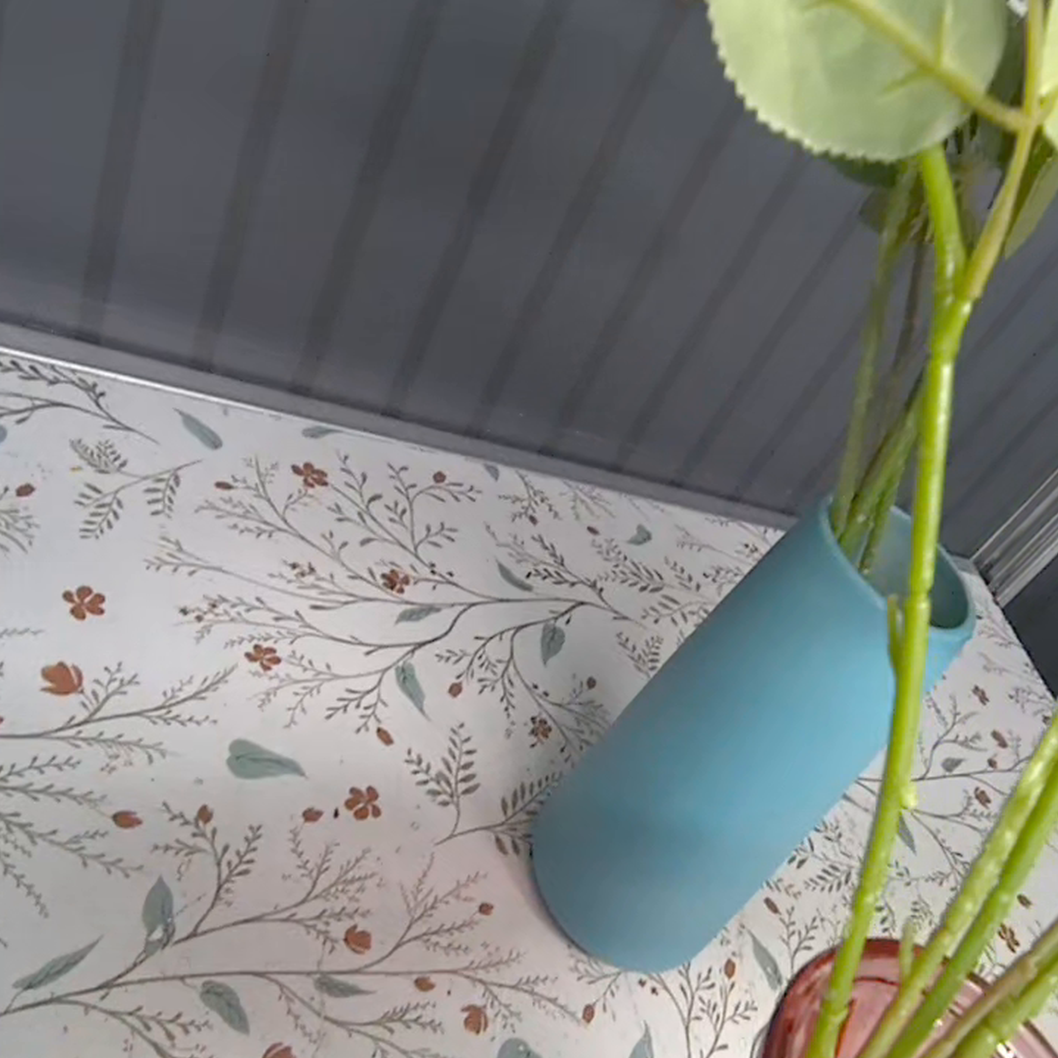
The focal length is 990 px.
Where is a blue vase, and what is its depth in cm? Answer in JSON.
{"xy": [757, 727], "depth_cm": 36.0}
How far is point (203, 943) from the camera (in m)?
0.37
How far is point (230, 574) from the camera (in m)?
0.47
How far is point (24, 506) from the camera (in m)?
0.44
